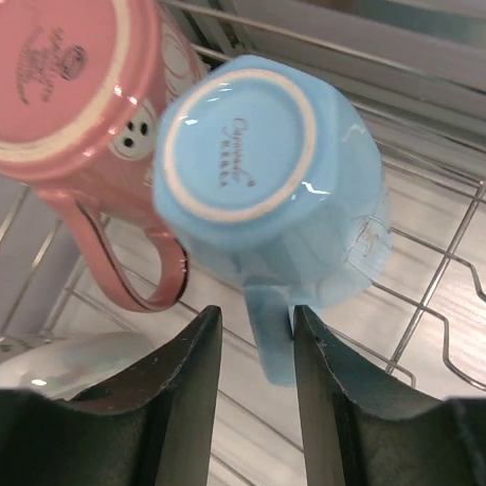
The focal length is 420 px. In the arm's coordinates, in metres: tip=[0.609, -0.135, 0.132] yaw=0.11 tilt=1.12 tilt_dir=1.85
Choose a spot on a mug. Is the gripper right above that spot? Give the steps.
Mug: pixel (270, 191)
Going straight down, the gripper lands at: (256, 313)
Offset right in the image ~ 0.016 m
Offset up in the image ~ 0.031 m
Image right, in the arm's axes = (cos(yaw), sin(yaw)) = (cos(0.11), sin(0.11)) = (0.994, 0.110)
Image up, in the arm's axes = (-sin(yaw), cos(yaw)) = (-0.110, 0.994)
Move = offset right * image right + offset up * image up = 0.016 * (0.994, 0.110) + 0.031 * (-0.110, 0.994) = (0.012, 0.033) m
Goal = tip + move = (0.609, -0.135) + (0.012, 0.033) = (0.621, -0.102) m
Length of the move = sqrt(0.012**2 + 0.033**2) = 0.035 m
Lined up (within 0.02 m)? 0.035 >= 0.02, so no
